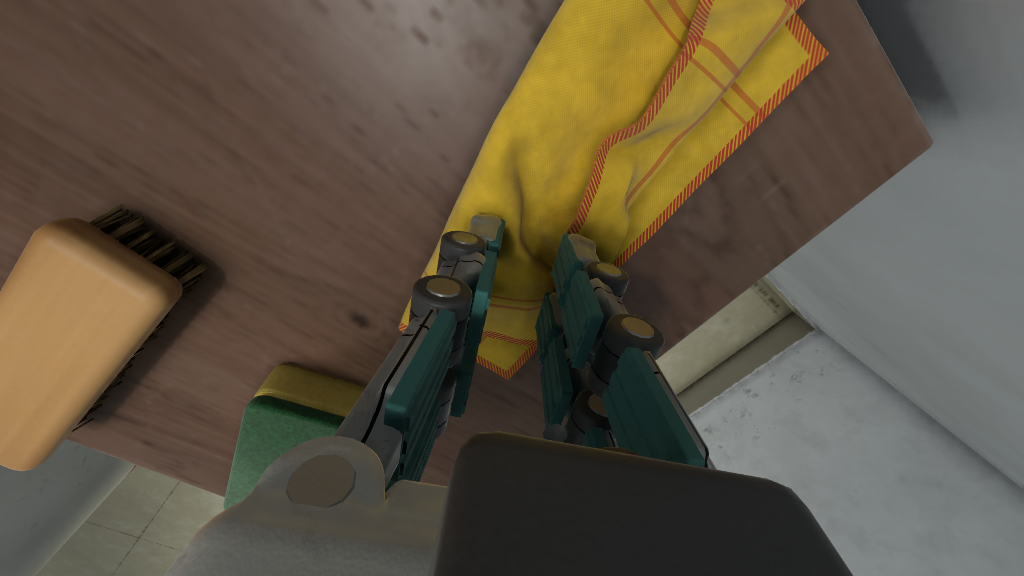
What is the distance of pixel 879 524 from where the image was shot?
0.81 metres

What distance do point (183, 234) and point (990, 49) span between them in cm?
31.9

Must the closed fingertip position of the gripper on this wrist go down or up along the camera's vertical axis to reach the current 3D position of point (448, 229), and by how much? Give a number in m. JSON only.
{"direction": "up", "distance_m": 0.029}

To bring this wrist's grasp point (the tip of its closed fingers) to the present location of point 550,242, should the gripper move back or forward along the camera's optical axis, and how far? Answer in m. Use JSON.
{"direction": "forward", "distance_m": 0.023}

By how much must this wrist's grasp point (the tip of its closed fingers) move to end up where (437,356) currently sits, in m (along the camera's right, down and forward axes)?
(-0.019, 0.009, -0.071)

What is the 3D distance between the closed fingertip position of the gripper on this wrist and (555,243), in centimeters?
3.6

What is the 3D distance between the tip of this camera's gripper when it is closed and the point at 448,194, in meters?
0.06

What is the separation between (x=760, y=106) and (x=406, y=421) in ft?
0.57

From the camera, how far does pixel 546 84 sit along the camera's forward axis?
137 mm

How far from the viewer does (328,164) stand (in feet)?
0.53

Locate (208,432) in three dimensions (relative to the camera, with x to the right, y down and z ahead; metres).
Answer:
(-0.182, 0.087, 0.233)

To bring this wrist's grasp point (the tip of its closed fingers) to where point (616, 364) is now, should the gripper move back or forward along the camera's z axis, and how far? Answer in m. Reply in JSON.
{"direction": "back", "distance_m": 0.051}

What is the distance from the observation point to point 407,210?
0.17 meters

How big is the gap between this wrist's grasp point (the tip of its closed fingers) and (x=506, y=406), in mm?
106

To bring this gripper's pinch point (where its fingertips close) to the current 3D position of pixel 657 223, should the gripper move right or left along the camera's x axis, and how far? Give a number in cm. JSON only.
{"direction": "right", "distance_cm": 6.3}

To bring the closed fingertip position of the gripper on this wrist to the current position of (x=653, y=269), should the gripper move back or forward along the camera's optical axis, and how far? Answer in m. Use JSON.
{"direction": "forward", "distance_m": 0.041}

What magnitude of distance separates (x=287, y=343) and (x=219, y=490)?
14.3cm

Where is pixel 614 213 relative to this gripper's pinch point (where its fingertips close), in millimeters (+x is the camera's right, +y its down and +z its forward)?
(37, -34, 4)

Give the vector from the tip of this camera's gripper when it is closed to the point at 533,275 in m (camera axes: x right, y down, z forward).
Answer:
(0.006, -0.010, 0.022)

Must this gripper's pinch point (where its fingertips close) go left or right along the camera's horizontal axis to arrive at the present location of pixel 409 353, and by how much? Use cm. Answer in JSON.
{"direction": "left", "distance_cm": 2.3}
